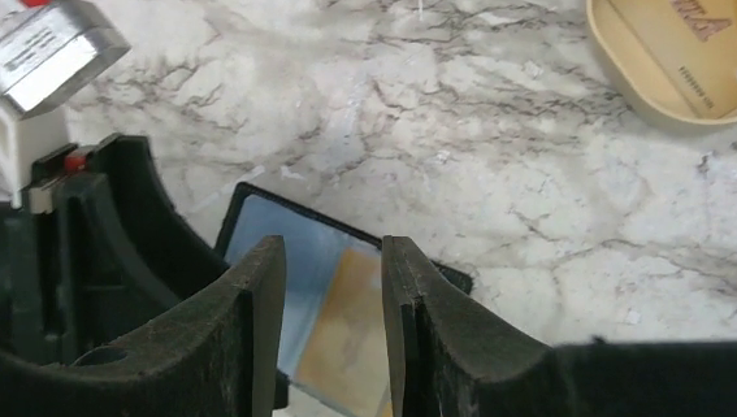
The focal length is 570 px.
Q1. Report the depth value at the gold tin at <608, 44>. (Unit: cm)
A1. It's about 29.5 cm away.

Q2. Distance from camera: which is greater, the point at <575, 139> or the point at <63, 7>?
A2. The point at <575, 139> lies farther out.

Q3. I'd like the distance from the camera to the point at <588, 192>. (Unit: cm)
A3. Maybe 30.0 cm.

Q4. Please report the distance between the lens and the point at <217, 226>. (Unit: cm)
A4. Roughly 36.9 cm.

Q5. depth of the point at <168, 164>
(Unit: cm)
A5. About 38.3 cm from the camera.

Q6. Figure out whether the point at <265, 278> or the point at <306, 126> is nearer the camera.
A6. Closer: the point at <265, 278>

